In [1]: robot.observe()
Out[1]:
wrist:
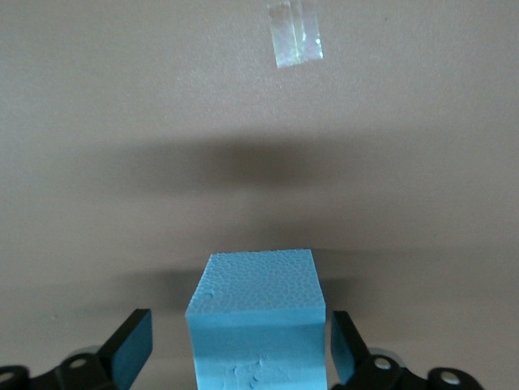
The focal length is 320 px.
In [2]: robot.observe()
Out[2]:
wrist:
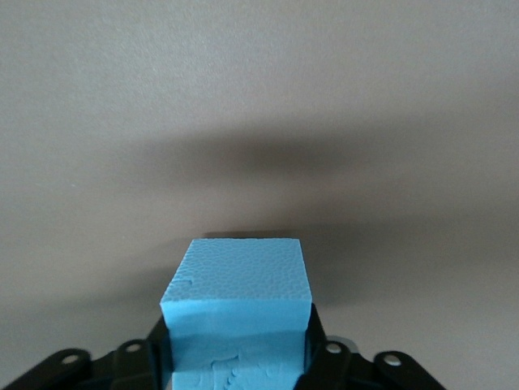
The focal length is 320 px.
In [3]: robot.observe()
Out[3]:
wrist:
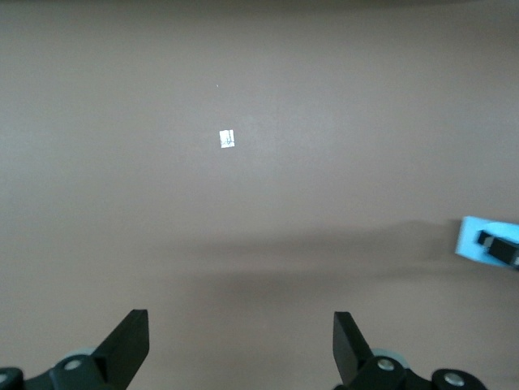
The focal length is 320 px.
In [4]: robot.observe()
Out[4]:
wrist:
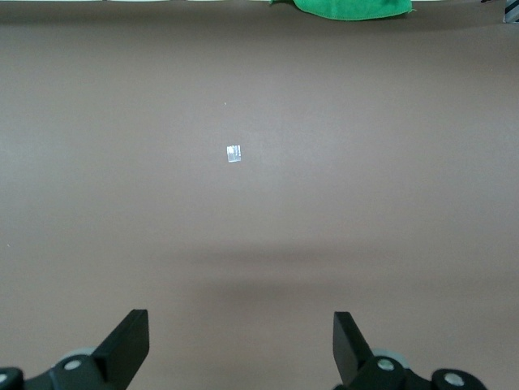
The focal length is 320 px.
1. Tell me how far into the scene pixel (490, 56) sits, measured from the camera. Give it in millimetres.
Pixel (490, 56) lies at roughly 553 mm from the camera.
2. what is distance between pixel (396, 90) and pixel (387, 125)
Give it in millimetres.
From pixel (396, 90) to pixel (387, 125) it is 65 mm.
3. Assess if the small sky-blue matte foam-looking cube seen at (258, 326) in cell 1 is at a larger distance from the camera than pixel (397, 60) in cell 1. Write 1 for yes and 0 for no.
0
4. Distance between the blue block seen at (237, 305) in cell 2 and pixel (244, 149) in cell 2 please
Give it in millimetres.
The direct distance between the blue block seen at (237, 305) in cell 2 and pixel (244, 149) in cell 2 works out to 83 mm.
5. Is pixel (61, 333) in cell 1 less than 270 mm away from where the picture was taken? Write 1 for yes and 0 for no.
1
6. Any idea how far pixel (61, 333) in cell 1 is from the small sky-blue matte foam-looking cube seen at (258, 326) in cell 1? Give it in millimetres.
The estimated distance from the small sky-blue matte foam-looking cube seen at (258, 326) in cell 1 to pixel (61, 333) in cell 1 is 149 mm.
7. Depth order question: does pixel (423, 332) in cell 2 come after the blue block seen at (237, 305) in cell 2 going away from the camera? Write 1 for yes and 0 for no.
1
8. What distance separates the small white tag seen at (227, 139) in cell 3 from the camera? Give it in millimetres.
Along the camera's viewing axis, the small white tag seen at (227, 139) in cell 3 is 547 mm out.
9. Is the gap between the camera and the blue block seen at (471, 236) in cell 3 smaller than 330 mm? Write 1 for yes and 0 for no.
0
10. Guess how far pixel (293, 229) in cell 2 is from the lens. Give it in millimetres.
The range from the camera to pixel (293, 229) in cell 2 is 187 mm.
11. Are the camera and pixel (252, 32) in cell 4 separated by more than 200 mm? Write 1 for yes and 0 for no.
1
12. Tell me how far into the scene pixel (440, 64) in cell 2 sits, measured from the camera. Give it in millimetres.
From the lens, pixel (440, 64) in cell 2 is about 165 mm away.
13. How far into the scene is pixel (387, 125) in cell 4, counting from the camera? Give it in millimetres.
Pixel (387, 125) in cell 4 is at a depth of 567 mm.
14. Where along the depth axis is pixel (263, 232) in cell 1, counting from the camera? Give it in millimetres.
Pixel (263, 232) in cell 1 is at a depth of 177 mm.
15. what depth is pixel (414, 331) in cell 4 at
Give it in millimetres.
The distance from the camera to pixel (414, 331) in cell 4 is 589 mm.
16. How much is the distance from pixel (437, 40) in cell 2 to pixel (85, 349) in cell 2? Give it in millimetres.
The estimated distance from pixel (85, 349) in cell 2 to pixel (437, 40) in cell 2 is 273 mm.
